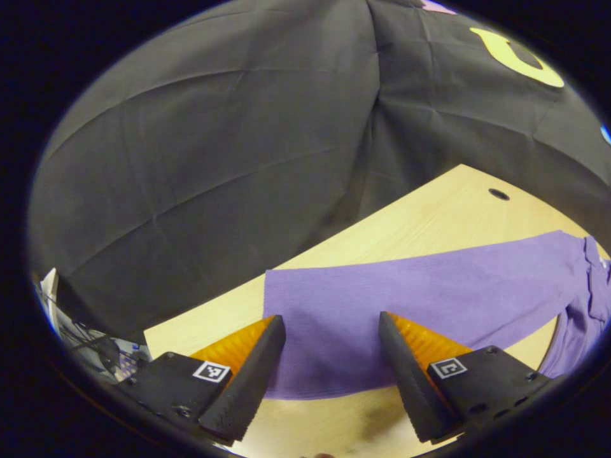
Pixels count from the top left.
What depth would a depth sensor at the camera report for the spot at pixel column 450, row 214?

0.271 meters.

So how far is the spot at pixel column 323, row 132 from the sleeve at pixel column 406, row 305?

0.701 meters.

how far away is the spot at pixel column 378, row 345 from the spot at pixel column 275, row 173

0.641 meters.

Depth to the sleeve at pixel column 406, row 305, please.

0.151 meters.

